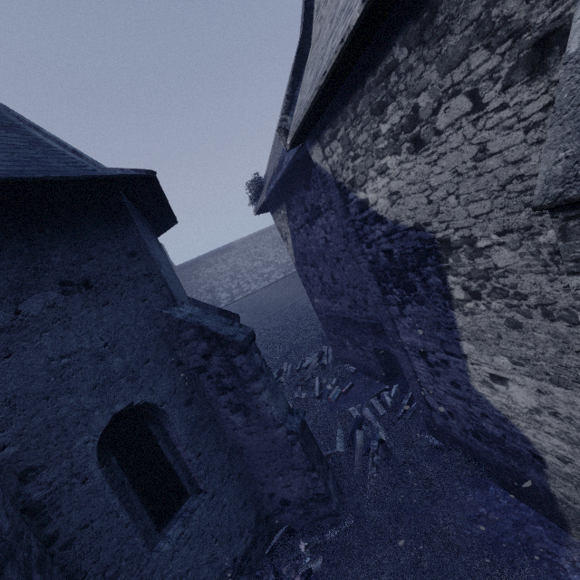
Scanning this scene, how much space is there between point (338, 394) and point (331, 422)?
61.4 inches

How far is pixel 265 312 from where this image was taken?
101 feet

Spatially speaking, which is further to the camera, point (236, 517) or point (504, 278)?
point (236, 517)

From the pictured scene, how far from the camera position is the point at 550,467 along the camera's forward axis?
12.3 ft

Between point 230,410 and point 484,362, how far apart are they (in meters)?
4.07

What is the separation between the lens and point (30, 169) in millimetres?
4152

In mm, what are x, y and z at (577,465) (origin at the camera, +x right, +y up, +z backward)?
(3360, -2048, -3387)

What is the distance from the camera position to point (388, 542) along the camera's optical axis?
15.4 ft

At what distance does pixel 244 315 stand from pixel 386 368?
74.3 ft

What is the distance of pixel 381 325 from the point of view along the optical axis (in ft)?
25.3

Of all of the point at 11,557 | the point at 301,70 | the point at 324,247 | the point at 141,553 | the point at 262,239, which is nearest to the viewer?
the point at 11,557

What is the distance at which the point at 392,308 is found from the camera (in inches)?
214

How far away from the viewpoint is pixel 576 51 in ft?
5.44

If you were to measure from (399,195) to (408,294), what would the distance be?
1681 mm

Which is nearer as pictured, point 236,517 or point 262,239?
point 236,517

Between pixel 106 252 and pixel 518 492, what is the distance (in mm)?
7517

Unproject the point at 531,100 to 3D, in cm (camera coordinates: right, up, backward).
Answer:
(189, 149, -228)

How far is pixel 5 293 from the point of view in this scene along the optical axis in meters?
3.55

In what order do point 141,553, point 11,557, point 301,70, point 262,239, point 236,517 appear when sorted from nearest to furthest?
point 11,557 < point 141,553 < point 236,517 < point 301,70 < point 262,239

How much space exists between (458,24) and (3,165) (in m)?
5.60

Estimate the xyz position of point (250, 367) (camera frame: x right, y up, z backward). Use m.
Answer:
(-0.68, -1.33, -4.97)

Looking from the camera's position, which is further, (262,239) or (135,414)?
(262,239)

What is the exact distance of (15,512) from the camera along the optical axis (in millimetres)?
3025
